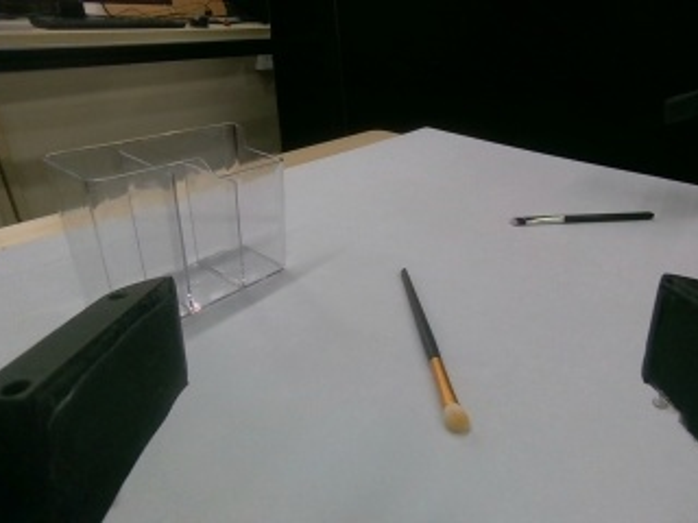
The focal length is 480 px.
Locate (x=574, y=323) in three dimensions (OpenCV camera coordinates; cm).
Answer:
(15.4, 4.2, 31.5)

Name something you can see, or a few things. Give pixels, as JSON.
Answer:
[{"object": "clear plastic organizer", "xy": [171, 214]}]

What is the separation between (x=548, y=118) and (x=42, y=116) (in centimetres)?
140.0

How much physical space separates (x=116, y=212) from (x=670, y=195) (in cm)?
56.9

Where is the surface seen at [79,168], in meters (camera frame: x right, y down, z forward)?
(-0.156, -0.054, 0.279)

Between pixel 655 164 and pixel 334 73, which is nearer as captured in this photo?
pixel 655 164

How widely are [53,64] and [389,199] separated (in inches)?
34.70

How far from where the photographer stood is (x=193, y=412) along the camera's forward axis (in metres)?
0.241

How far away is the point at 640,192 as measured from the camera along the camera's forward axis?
0.532m

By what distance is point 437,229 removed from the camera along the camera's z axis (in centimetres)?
43.8

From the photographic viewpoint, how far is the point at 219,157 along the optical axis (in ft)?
1.139

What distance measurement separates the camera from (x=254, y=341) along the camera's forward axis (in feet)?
0.956

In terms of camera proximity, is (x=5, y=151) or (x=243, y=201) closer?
(x=243, y=201)

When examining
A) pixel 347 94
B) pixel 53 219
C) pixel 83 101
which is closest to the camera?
pixel 53 219

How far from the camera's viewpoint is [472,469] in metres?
0.215

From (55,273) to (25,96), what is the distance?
126.2cm

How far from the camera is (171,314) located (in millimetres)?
86

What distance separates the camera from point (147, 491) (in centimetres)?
20.2
